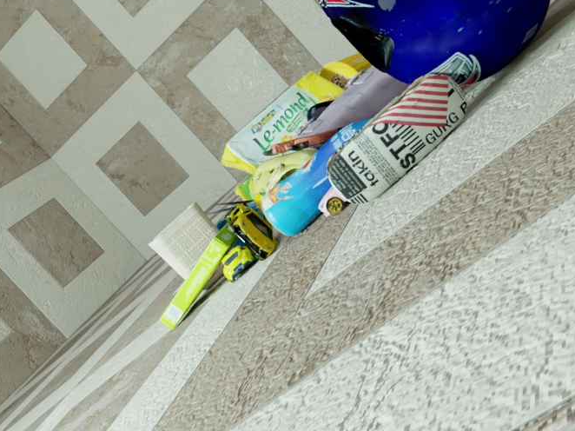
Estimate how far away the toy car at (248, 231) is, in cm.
107.1
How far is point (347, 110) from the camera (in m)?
1.15
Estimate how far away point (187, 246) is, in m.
1.20
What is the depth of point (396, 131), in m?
0.79
